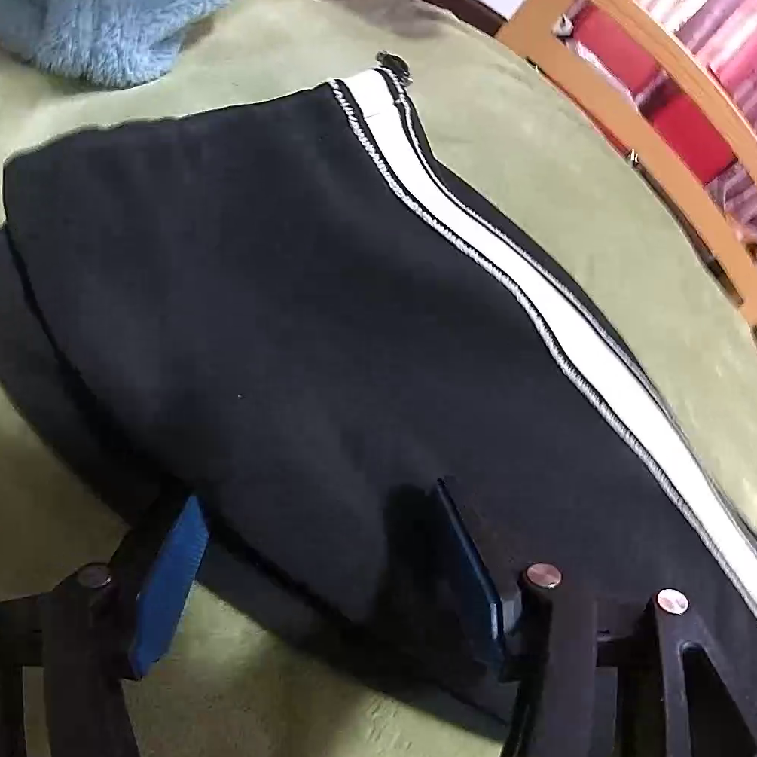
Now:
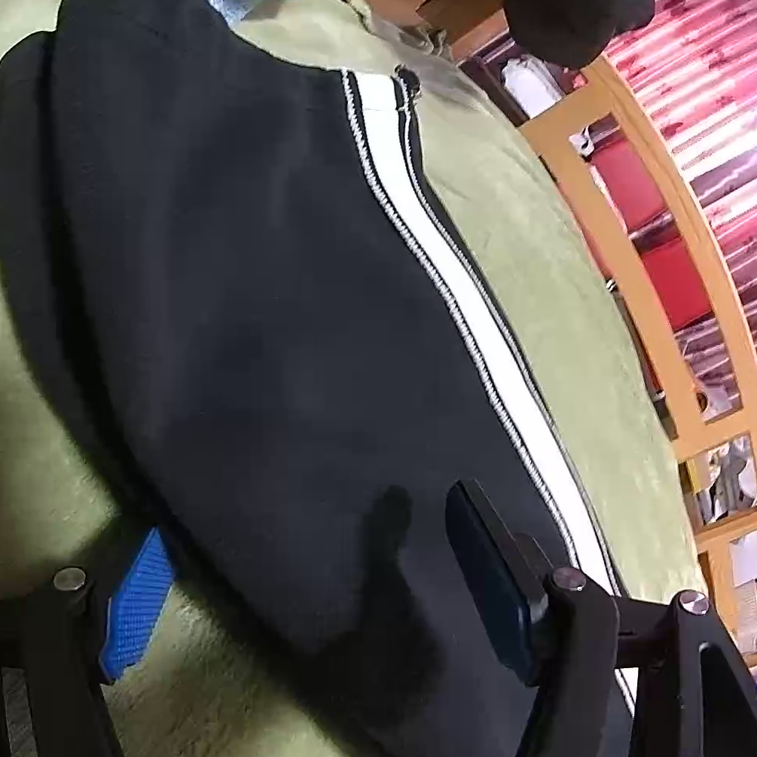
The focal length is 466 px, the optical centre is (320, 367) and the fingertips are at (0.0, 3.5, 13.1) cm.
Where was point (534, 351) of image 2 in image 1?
[590, 283]
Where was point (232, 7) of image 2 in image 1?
[163, 49]
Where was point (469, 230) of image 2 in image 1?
[487, 177]
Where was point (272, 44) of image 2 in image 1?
[226, 67]
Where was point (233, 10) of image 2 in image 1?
[164, 51]
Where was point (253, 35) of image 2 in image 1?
[202, 71]
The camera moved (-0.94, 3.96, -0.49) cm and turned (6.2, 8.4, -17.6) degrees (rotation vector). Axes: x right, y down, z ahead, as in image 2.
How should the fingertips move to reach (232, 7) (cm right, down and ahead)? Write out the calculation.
Match in image 1: (163, 49)
Lens distortion: too large to triangulate
Depth by eye ≈ 20.8 cm
Right of the camera ≈ -5.1 cm
Down from the camera ≈ -21.0 cm
Offset = (right, down, depth) - fingertips = (-5.1, -21.0, 20.8) - (0.0, 3.5, 13.1) = (-5.1, -24.5, 7.7) cm
Is that point where the fingertips would close? no
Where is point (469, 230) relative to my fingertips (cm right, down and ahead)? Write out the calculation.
Match in image 1: (487, 177)
Lens distortion: significant, but it mostly cancels in the depth
Corrected for the turn = (487, 177) rotated by (-6.2, -8.4, 17.6) degrees = (448, 284)
Parallax in y = 284 - 230 = 54 px
Pixels from centre = 284 - 367 = -83 px
Depth = (focal length · move down - pixels from centre · move ahead) / parallax = (466 · 3.96 - (-83) · (-0.49)) / 54 = (1845.36 - 40.67) / 54 = 1804.69 / 54 = 33.4 cm
Right of the camera ≈ 11.5 cm
Down from the camera ≈ -10.6 cm
Offset = (right, down, depth) - fingertips = (11.5, -10.6, 33.4) - (0.0, 3.5, 13.1) = (11.5, -14.1, 20.3) cm
Is that point where the fingertips would close? no
